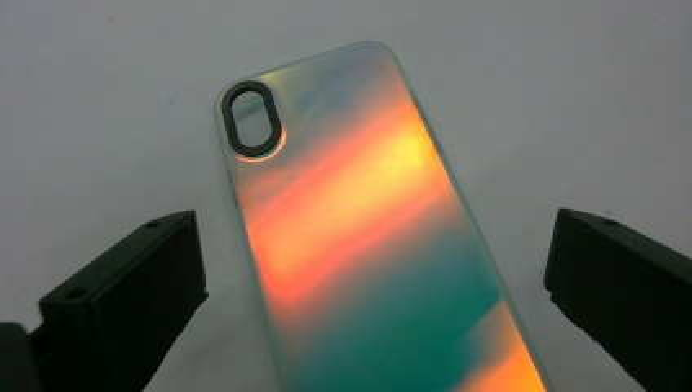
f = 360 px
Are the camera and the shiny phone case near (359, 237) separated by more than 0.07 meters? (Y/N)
Y

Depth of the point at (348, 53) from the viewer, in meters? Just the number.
0.156

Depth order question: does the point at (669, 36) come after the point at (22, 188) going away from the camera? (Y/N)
Y

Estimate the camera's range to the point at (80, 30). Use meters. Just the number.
0.162

